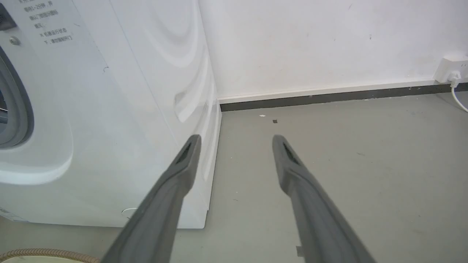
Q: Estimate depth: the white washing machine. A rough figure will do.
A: Approx. 19 centimeters
